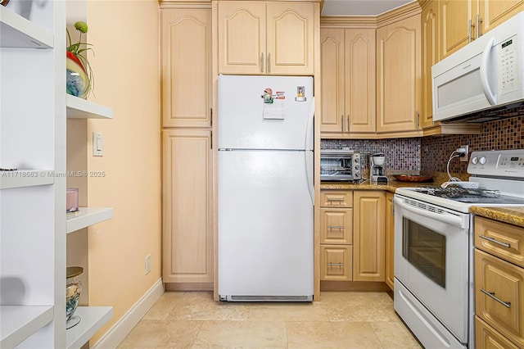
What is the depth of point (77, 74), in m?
1.097
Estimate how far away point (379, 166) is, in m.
2.938
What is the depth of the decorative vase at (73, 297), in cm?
113.0
